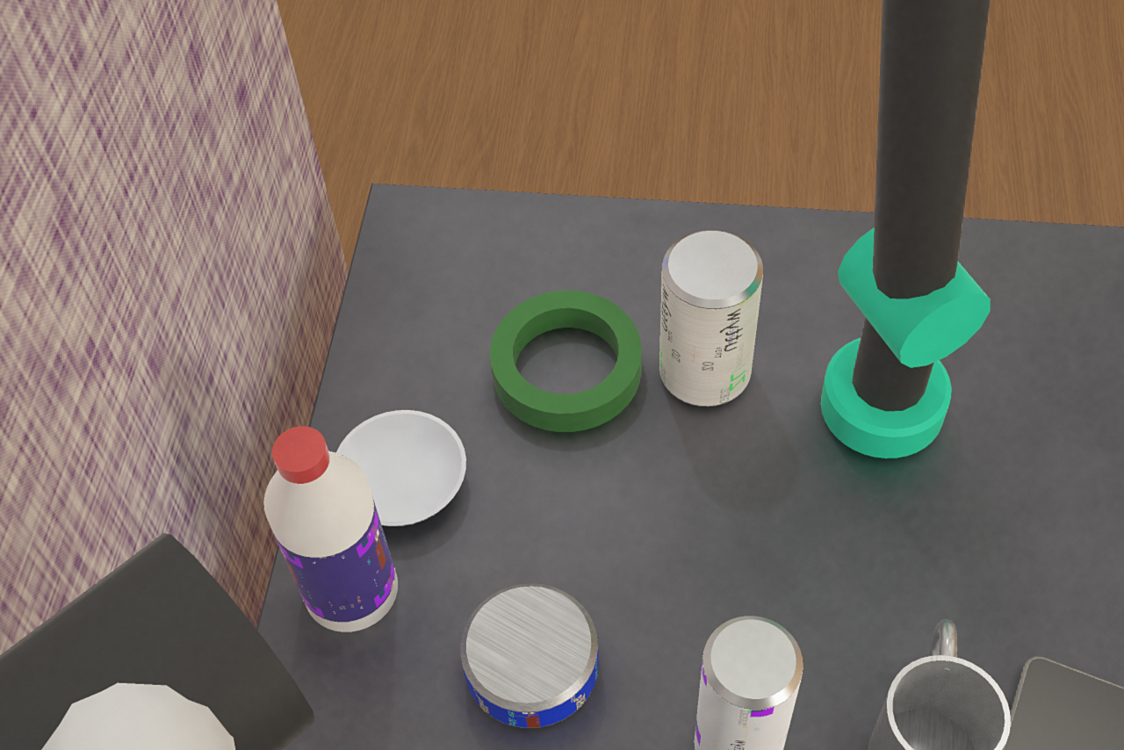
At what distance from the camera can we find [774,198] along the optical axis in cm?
212.7

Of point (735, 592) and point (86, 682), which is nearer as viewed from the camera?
point (86, 682)

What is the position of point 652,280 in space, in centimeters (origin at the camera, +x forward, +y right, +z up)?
(105.8, 6.8, 7.2)

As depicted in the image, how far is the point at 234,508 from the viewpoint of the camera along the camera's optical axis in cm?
98.3

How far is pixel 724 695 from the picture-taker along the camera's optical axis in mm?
730

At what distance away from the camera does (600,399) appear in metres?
0.969

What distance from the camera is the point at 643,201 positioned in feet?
3.621

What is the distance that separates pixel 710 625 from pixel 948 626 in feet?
0.503

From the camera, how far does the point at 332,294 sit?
1199 mm

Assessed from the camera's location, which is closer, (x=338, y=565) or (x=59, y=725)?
(x=59, y=725)

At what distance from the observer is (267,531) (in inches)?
41.82

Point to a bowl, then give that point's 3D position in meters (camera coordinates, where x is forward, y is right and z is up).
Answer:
(407, 464), at (0.968, -0.107, -0.062)

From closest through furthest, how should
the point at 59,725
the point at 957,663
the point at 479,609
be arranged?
the point at 59,725 → the point at 957,663 → the point at 479,609

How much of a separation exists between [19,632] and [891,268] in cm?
51.5

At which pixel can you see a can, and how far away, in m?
(529, 655), 0.850 m

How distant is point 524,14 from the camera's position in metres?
2.390

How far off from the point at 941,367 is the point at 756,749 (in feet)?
1.053

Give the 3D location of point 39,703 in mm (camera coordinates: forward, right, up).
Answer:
(445, -167, -105)

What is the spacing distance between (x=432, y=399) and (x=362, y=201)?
1.210 m
